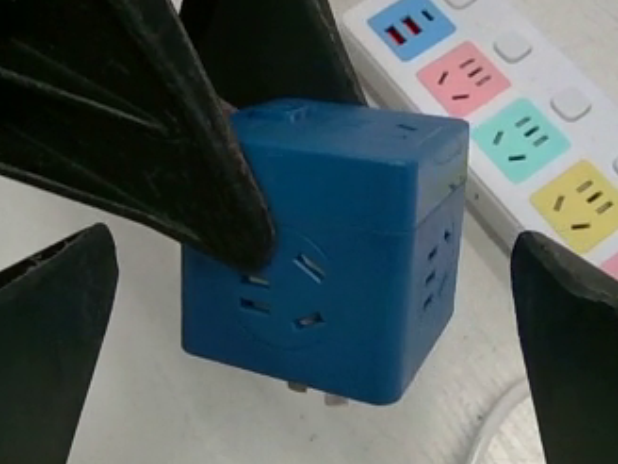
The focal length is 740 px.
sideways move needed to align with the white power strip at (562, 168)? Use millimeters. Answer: 104 mm right
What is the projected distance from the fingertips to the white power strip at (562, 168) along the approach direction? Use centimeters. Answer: 12.7 cm
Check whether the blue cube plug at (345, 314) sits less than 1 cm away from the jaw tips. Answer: Nope
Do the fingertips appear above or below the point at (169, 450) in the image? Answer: Above
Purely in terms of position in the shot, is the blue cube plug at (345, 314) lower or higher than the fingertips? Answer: Lower
